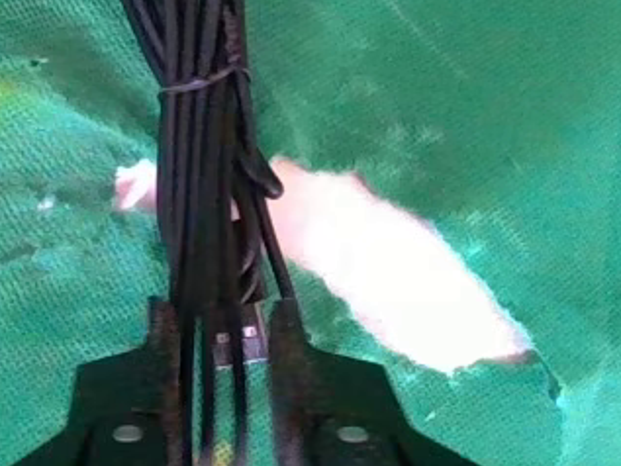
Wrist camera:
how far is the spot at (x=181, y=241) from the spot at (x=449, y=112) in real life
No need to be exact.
3 inches
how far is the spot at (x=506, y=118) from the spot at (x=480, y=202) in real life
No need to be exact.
1 inch
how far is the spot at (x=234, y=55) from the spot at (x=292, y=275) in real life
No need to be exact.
2 inches
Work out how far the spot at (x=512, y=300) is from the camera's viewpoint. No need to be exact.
9 inches
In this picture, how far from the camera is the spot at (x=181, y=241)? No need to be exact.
7 inches
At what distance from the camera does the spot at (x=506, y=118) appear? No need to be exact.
9 inches
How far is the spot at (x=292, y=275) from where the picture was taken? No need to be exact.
8 inches
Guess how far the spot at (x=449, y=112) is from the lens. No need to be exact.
9 inches
